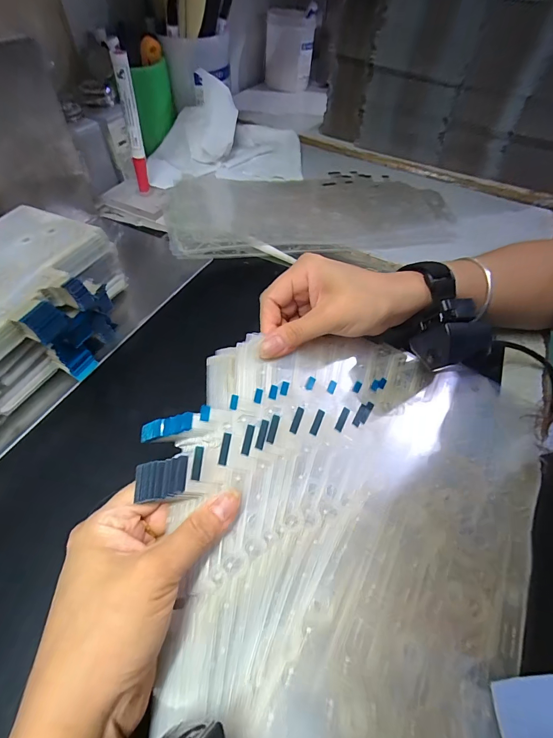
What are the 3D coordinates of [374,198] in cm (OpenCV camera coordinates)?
(14.3, -25.0, 50.6)

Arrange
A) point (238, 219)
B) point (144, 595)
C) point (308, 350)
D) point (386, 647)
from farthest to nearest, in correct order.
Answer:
point (238, 219) → point (308, 350) → point (386, 647) → point (144, 595)

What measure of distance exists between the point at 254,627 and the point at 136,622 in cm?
6.6

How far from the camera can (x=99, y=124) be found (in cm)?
43.8

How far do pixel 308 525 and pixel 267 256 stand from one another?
304 millimetres

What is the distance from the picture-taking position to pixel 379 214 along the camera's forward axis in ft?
1.585

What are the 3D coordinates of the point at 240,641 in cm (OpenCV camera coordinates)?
(-1.8, 14.1, 18.3)

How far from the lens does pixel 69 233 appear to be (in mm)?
309

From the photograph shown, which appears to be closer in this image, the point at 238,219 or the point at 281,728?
the point at 281,728

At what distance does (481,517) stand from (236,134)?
2.106 ft

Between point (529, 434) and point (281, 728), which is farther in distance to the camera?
point (529, 434)

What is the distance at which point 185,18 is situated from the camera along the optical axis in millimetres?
462

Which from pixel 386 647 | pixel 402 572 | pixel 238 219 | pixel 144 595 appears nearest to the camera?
pixel 144 595

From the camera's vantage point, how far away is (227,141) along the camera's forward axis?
51.6 centimetres

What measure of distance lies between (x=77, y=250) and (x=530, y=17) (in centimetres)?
59.6

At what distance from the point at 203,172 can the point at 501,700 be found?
630mm

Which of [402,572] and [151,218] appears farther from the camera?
[151,218]

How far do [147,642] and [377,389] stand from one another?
21.3 centimetres

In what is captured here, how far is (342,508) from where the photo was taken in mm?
227

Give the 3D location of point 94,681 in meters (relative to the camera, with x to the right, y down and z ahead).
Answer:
(-0.071, 0.122, 0.139)

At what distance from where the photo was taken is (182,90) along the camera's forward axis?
0.528 meters

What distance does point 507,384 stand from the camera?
312 mm

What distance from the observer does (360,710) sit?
6.71 inches
